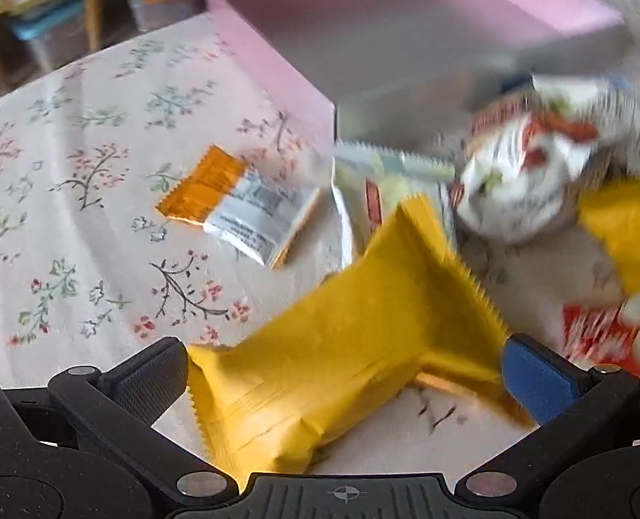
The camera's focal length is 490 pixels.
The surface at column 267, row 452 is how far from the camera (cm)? 15.6 cm
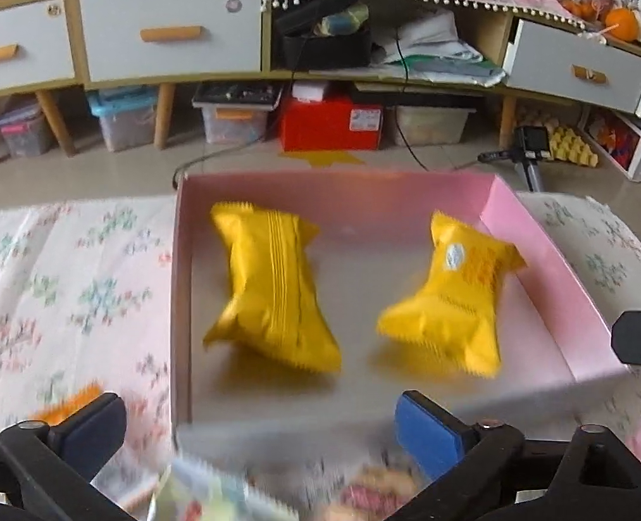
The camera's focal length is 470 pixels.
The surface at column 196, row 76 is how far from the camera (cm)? 92.5 cm
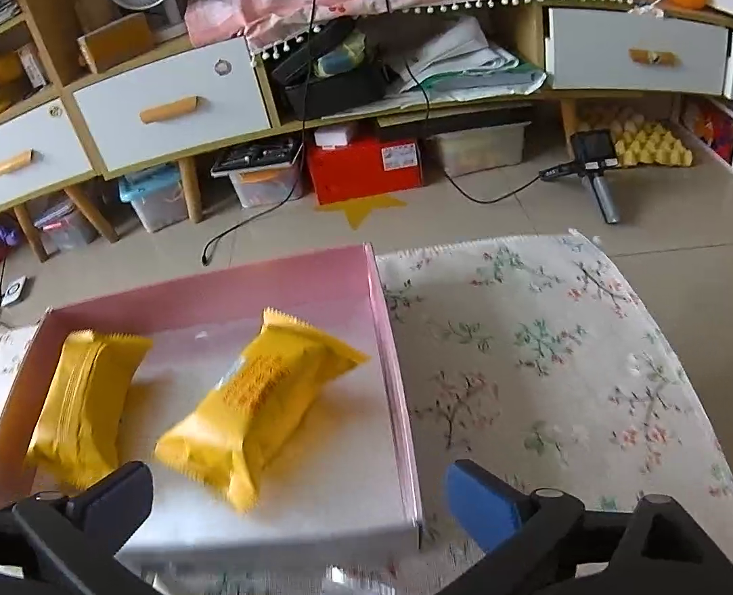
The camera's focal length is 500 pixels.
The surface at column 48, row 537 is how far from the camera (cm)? 6.2 cm
